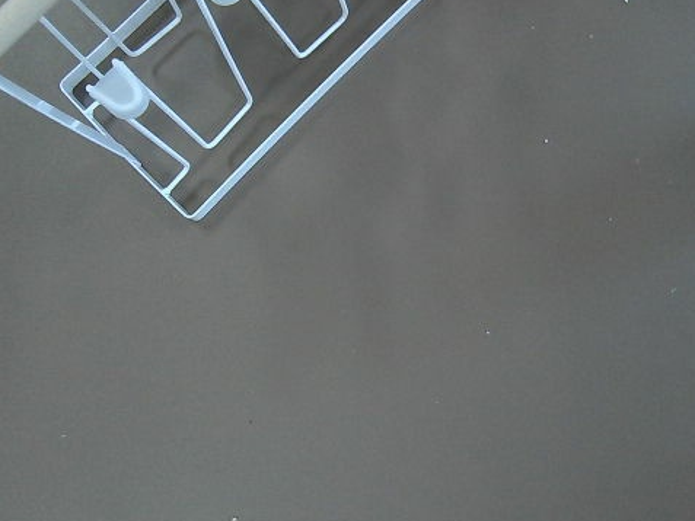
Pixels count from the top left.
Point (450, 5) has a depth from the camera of 45.2 cm.
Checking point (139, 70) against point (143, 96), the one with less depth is point (143, 96).
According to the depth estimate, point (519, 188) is 43.9 cm from the camera.
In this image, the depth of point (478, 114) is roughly 44.5 cm.
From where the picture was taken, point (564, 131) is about 43.9 cm away.
